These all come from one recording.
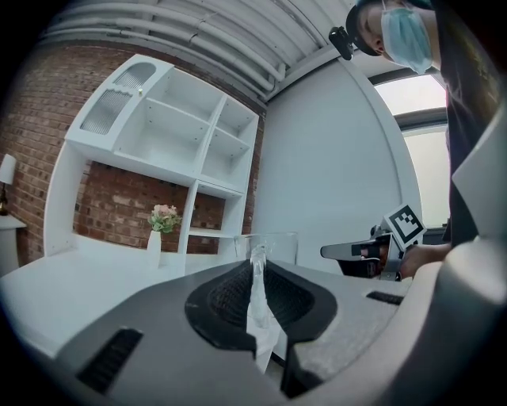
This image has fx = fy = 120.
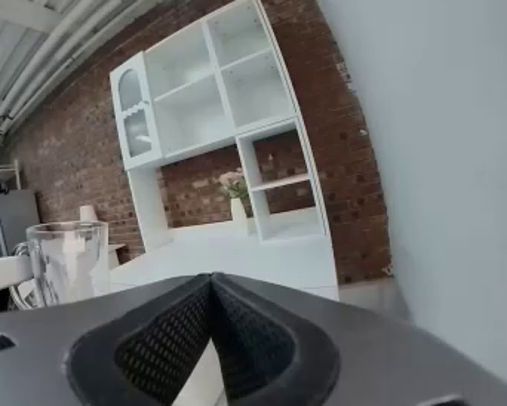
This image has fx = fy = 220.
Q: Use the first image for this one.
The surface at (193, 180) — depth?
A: roughly 58.2 cm
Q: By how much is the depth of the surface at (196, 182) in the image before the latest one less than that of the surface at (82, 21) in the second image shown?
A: 61.5 cm
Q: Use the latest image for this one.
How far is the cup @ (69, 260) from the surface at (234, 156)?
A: roughly 121.3 cm
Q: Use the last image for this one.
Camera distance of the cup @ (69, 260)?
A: roughly 15.5 cm
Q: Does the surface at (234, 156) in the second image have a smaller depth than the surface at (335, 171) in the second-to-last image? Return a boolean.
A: false
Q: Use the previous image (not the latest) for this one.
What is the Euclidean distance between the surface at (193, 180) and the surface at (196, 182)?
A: roughly 6.5 cm
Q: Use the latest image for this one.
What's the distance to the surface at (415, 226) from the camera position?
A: roughly 81.1 cm
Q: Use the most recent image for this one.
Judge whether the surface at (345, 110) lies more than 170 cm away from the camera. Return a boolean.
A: false
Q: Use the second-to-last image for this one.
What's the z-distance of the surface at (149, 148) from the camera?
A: roughly 56.5 cm
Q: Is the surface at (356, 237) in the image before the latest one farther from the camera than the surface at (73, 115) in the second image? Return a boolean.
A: false
